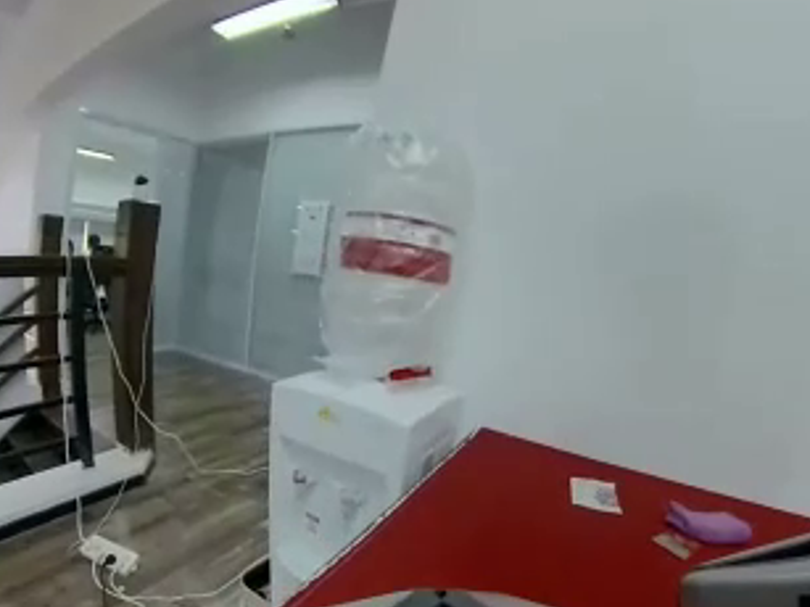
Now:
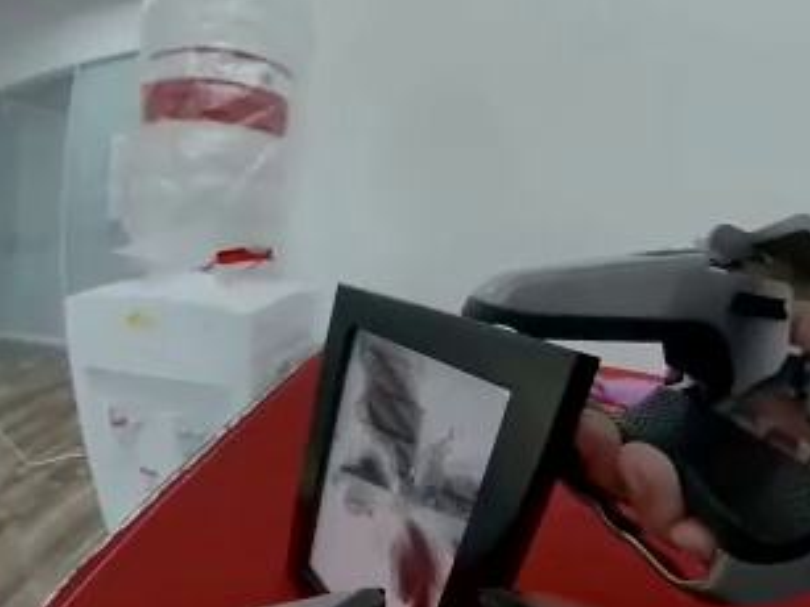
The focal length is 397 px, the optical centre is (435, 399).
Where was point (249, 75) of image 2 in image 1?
[422, 238]
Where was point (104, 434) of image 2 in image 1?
[286, 487]
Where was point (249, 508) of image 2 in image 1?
[392, 579]
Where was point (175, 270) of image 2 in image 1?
[357, 378]
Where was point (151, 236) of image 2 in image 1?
[342, 353]
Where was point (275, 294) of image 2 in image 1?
[431, 405]
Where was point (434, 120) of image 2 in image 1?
[573, 257]
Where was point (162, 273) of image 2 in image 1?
[347, 377]
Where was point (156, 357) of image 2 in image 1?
[337, 442]
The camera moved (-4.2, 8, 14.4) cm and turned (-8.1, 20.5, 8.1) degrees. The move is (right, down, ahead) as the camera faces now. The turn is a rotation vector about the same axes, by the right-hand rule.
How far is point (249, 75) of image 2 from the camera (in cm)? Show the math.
Same point in image 1: (422, 238)
Lens distortion: too large to triangulate
Depth by eye: about 39.8 cm
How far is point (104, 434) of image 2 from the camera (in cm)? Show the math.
Same point in image 1: (286, 487)
Lens distortion: too large to triangulate
Depth by eye: about 48.5 cm
